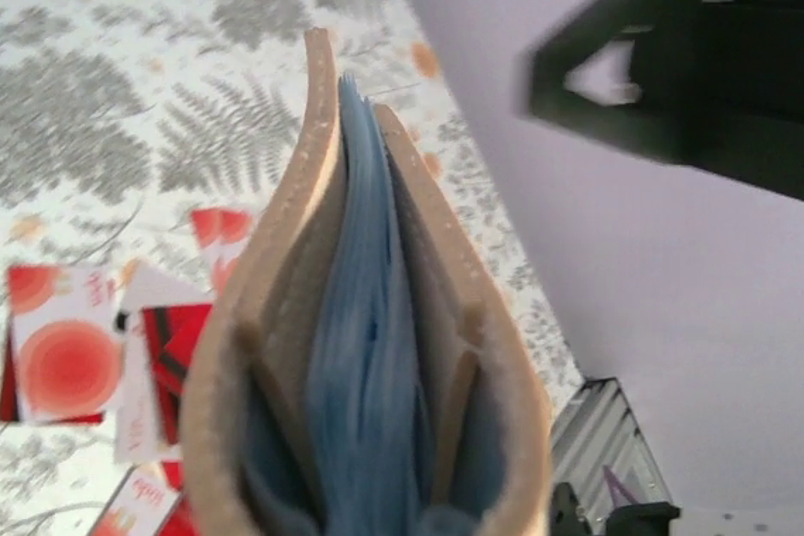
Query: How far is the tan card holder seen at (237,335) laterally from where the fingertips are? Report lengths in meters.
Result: left 0.015
